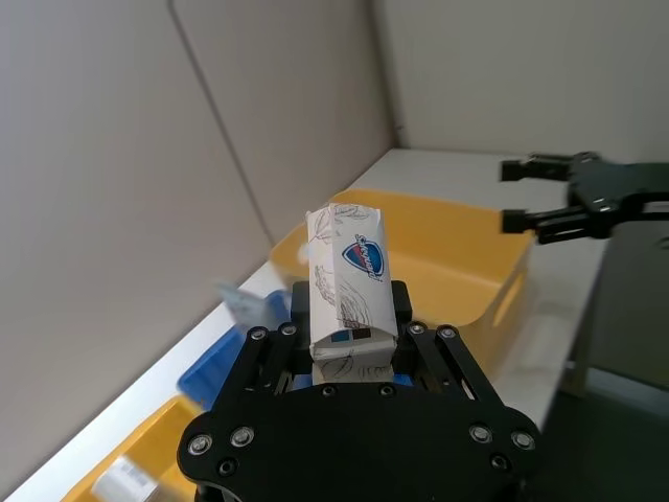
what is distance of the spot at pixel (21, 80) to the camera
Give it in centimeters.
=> 42.0 cm.
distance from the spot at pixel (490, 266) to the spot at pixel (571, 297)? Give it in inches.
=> 4.0 in.
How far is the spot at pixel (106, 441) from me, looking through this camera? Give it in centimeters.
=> 50.2 cm.
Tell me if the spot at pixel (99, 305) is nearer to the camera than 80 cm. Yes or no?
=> Yes.
